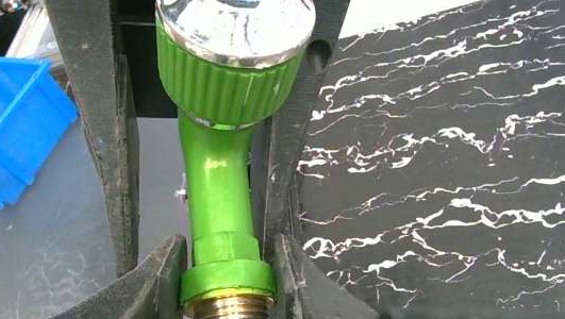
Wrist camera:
Seen from the camera, pixel <308, 155> lies at a depth of 63 centimeters.
In this photo, of pixel <87, 91> and pixel <286, 20>, the one closer to the camera is pixel <286, 20>.
Pixel <377, 283> and pixel <286, 20> are 43 centimeters apart.
The estimated depth of pixel <29, 247> from the camera is 66 centimeters.
Between pixel <308, 155> and pixel <430, 173>, the distance is 16 centimeters.
The Euclidean distance from pixel <29, 247> to pixel <560, 39> measures 80 centimeters.
Looking through the camera, pixel <377, 283> is about 49 centimeters away.
Pixel <560, 39> appears at a camera distance of 65 centimeters.
